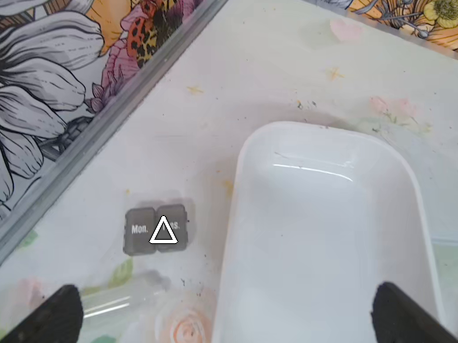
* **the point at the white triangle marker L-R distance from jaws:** 6.0 centimetres left
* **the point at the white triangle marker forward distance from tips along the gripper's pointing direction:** 15.2 centimetres
